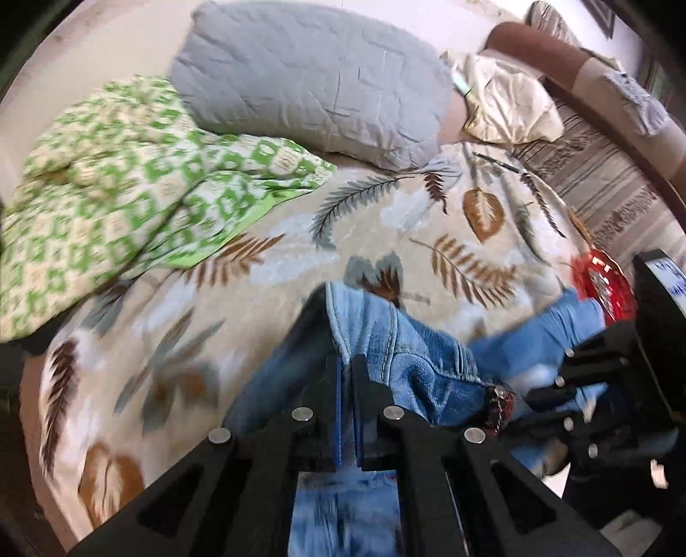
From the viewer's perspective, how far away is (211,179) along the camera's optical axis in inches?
13.03

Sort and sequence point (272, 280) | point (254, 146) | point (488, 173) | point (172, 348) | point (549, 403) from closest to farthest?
point (549, 403) → point (172, 348) → point (272, 280) → point (254, 146) → point (488, 173)

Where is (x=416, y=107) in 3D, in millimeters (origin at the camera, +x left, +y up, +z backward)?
(-139, 348, -386)

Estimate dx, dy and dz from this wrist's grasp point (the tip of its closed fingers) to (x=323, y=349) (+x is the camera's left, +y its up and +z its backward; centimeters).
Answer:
(1.0, 0.5, -0.9)

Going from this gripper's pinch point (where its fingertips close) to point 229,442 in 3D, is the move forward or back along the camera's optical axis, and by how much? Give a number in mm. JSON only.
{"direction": "back", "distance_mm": 74}

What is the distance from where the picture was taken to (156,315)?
270 mm

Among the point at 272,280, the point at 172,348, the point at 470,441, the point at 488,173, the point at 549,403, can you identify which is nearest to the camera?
the point at 470,441

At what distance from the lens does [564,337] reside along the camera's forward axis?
0.259 meters

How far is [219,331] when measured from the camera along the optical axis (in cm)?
27.4

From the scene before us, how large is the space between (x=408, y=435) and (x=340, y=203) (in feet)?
1.283

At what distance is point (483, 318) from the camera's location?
0.315 m

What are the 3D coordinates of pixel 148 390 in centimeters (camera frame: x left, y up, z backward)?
(21.8, -10.9, -22.3)

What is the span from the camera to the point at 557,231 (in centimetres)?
44.8

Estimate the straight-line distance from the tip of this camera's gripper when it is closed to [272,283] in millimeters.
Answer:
209

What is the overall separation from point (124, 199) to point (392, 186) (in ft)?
1.413

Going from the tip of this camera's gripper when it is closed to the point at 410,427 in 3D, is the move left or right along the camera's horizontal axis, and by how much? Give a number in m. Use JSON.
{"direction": "right", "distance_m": 0.019}

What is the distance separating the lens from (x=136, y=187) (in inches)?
9.38

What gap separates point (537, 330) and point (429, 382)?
0.249m

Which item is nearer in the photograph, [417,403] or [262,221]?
[417,403]

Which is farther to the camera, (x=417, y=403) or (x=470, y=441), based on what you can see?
(x=417, y=403)

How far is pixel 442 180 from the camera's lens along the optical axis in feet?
1.539

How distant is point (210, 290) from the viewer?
300 millimetres

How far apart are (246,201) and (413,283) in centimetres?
26.9

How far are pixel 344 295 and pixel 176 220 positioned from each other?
29.7 cm

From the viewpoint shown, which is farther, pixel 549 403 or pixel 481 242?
pixel 481 242

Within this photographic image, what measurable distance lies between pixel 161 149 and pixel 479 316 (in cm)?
49.6

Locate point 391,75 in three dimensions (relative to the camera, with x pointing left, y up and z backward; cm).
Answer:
(-9.3, 40.8, -35.7)
